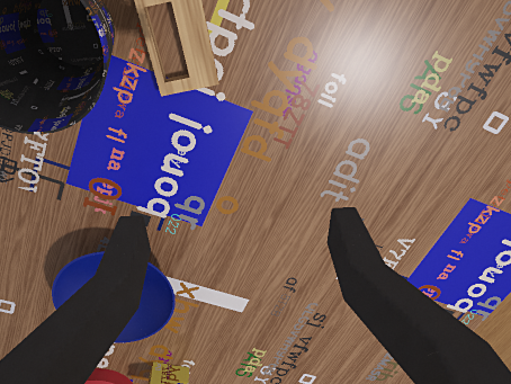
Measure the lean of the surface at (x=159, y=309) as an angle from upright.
around 44°
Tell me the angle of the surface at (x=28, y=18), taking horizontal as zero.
around 80°
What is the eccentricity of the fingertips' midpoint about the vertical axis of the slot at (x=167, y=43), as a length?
around 55 mm
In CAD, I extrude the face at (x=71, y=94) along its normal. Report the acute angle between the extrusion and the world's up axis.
around 81°
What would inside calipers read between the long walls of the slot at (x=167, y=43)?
around 21 mm
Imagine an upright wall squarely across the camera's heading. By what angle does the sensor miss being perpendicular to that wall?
around 29°
